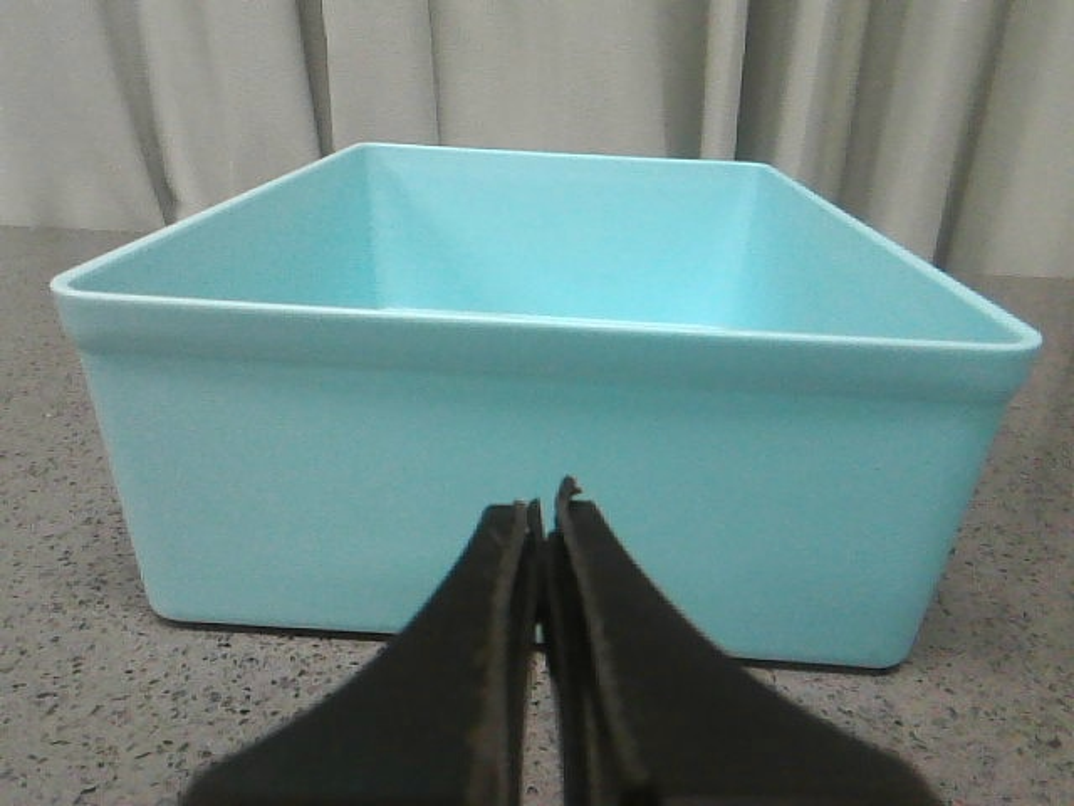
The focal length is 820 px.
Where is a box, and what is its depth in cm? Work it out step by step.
Pixel: (378, 348)
Opposite edges: (84, 366), (995, 427)
Span in pixels = sqrt((995 - 84)**2 + (427 - 366)**2) = 913 px
Real span ~ 21.8 cm
Depth = focal length * real span / span in pixels = 820 * 21.8 / 913 = 19.6 cm
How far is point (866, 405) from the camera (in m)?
0.193
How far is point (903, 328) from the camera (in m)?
0.260
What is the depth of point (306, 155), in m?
0.645
